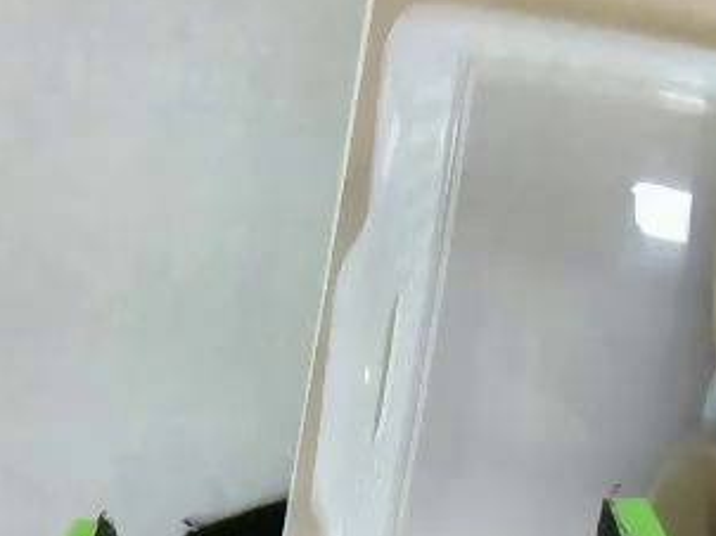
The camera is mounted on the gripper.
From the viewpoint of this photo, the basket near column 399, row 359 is 311mm away.
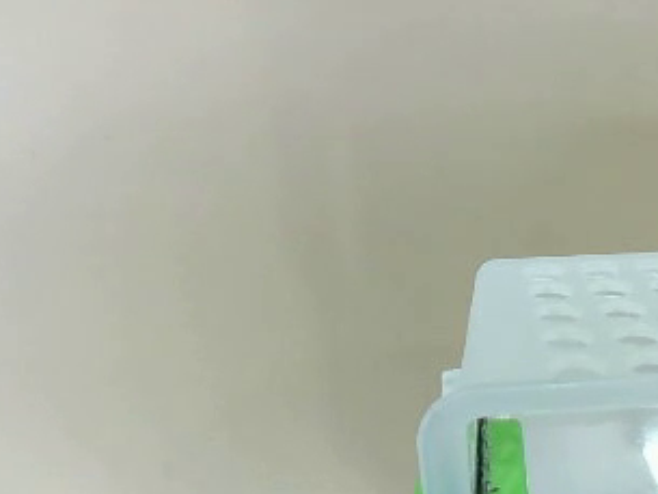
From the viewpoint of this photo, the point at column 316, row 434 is 276mm away.
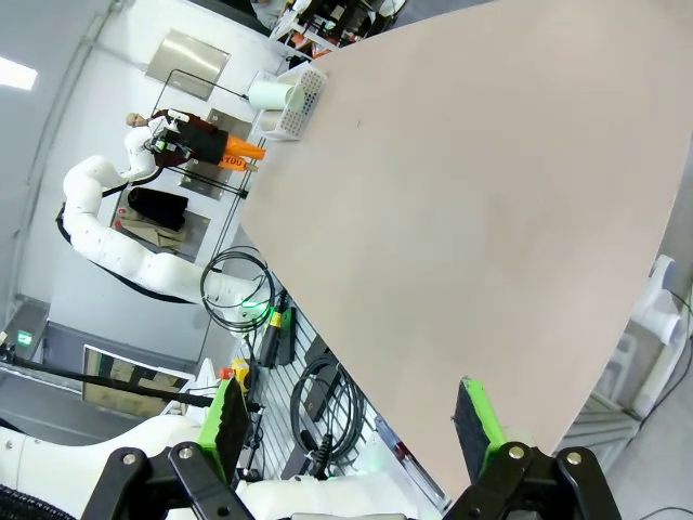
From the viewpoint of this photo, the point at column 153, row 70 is 3472mm away.
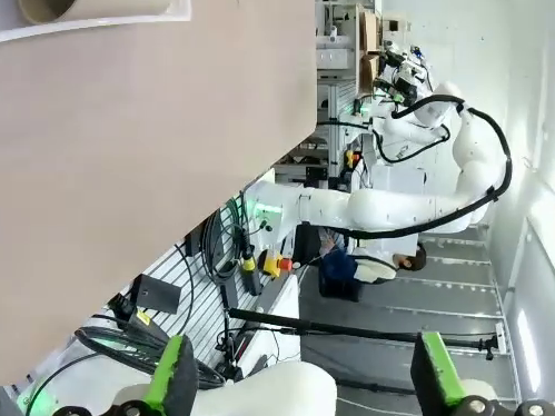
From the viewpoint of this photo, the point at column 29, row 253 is 321mm away.
